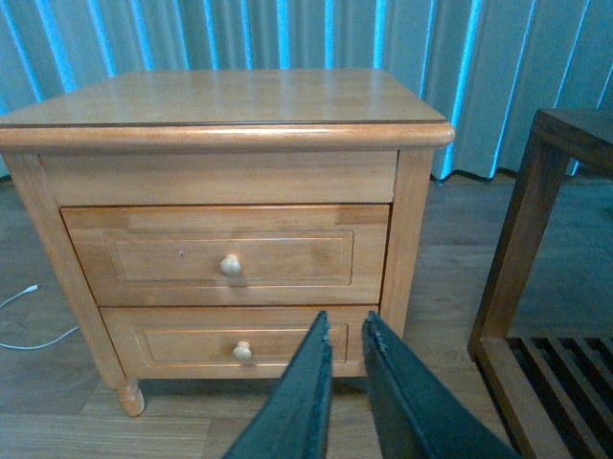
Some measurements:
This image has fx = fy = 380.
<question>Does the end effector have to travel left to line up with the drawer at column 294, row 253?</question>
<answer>yep</answer>
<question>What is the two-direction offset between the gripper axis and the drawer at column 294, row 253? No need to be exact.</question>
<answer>left: 2 cm, down: 19 cm</answer>
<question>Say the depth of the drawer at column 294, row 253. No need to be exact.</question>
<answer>47 cm</answer>
